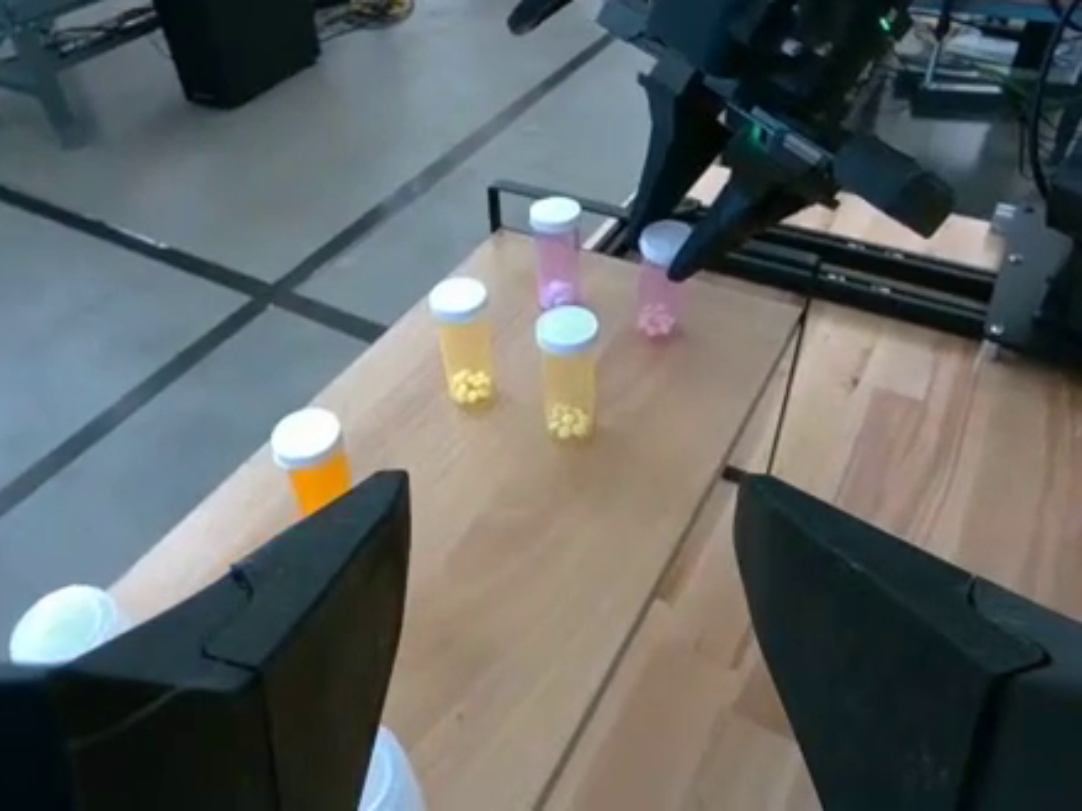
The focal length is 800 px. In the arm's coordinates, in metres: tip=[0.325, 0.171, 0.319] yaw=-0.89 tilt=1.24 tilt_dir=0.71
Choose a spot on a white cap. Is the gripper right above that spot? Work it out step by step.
White cap: pixel (661, 240)
Going straight down, the gripper lands: below the image
Gap right in the image ~ 0.051 m
Gap up in the image ~ 0.273 m
Image right, in the arm's axes = (cos(yaw), sin(yaw)) = (cos(-0.89), sin(-0.89)) = (0.629, -0.777)
Image up, in the arm's axes = (-sin(yaw), cos(yaw)) = (0.777, 0.629)
Move = gap right * image right + gap up * image up = 0.051 * (0.629, -0.777) + 0.273 * (0.777, 0.629) = (0.244, 0.132) m
Target = tip + move = (0.325, 0.171) + (0.244, 0.132) = (0.569, 0.303) m
Length of the move = sqrt(0.244**2 + 0.132**2) = 0.277 m
Lined up (within 0.02 m)? 0.277 >= 0.02, so no
